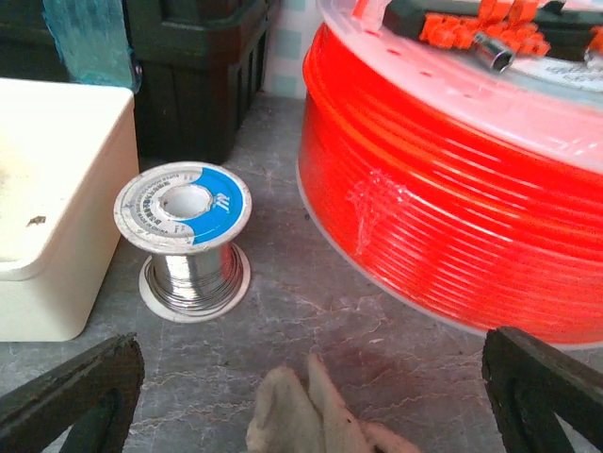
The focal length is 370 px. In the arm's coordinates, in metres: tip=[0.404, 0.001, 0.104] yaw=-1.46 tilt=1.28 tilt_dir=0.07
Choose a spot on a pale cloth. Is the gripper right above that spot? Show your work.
Pale cloth: at (301, 415)
Going straight down, the gripper lands at: (280, 433)
Gap right in the picture ~ 0.007 m
Gap up in the picture ~ 0.003 m
Picture right, in the arm's axes = (cos(yaw), sin(yaw)) = (cos(-1.46), sin(-1.46)) = (0.111, -0.994)
Picture up, in the arm's axes = (-sin(yaw), cos(yaw)) = (0.994, 0.111)
Move = gap right * picture right + gap up * picture up = 0.007 * (0.111, -0.994) + 0.003 * (0.994, 0.111) = (0.004, -0.007) m
Target = tip + move = (0.404, 0.001) + (0.004, -0.007) = (0.408, -0.006) m
Distance to move = sqrt(0.004**2 + (-0.007)**2) = 0.008 m
Lined up (within 0.02 m)? 0.008 < 0.02, so yes
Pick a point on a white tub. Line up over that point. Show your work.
White tub: at (57, 198)
Going straight down, the gripper lands at: (280, 433)
Gap right in the picture ~ -0.107 m
Gap up in the picture ~ 0.077 m
Picture right, in the arm's axes = (cos(yaw), sin(yaw)) = (cos(-1.46), sin(-1.46)) = (0.111, -0.994)
Picture up, in the arm's axes = (-sin(yaw), cos(yaw)) = (0.994, 0.111)
Move = gap right * picture right + gap up * picture up = -0.107 * (0.111, -0.994) + 0.077 * (0.994, 0.111) = (0.065, 0.115) m
Target = tip + move = (0.404, 0.001) + (0.065, 0.115) = (0.469, 0.116) m
Distance to move = sqrt(0.065**2 + 0.115**2) = 0.132 m
Already lined up (within 0.02 m)? 0.132 >= 0.02, so no
